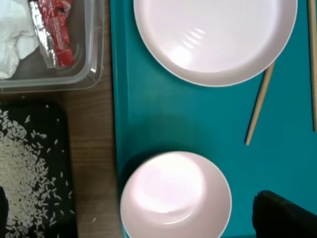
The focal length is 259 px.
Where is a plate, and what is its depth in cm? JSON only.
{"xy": [214, 17], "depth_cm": 30.2}
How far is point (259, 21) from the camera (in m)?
0.304
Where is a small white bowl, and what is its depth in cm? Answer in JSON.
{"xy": [174, 199], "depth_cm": 31.6}
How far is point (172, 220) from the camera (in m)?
0.317
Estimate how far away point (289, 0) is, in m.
0.293
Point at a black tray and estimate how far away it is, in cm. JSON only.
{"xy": [59, 116], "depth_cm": 30.4}
